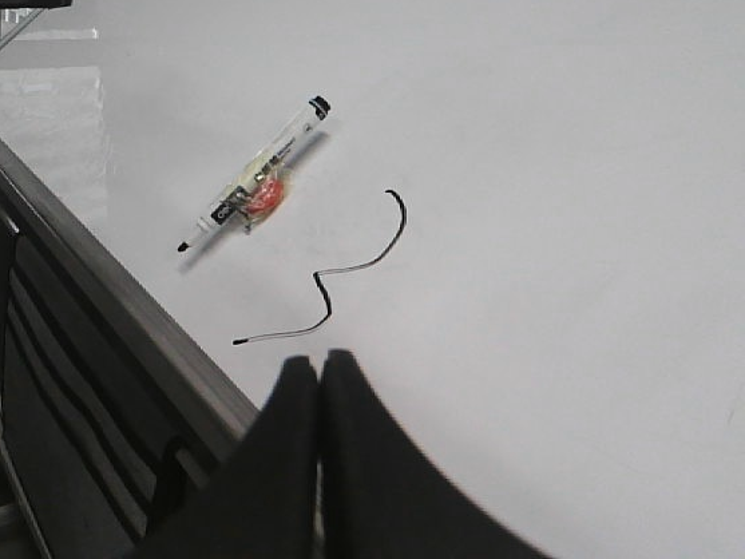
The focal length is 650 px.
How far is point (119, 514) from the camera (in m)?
0.527
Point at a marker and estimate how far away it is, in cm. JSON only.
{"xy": [297, 130], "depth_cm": 42.8}
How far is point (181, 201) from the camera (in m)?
0.483
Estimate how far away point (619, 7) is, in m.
0.397
